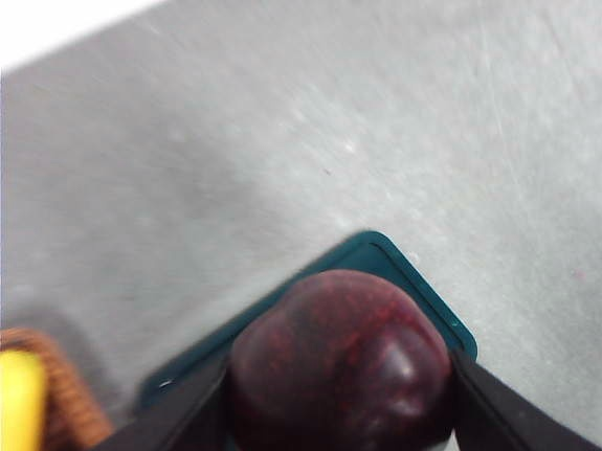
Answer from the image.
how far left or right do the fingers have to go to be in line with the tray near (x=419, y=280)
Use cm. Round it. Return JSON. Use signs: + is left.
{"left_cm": -7}
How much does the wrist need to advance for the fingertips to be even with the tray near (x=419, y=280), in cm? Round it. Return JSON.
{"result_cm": 31}
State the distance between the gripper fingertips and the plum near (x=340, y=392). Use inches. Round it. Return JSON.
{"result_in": 1}
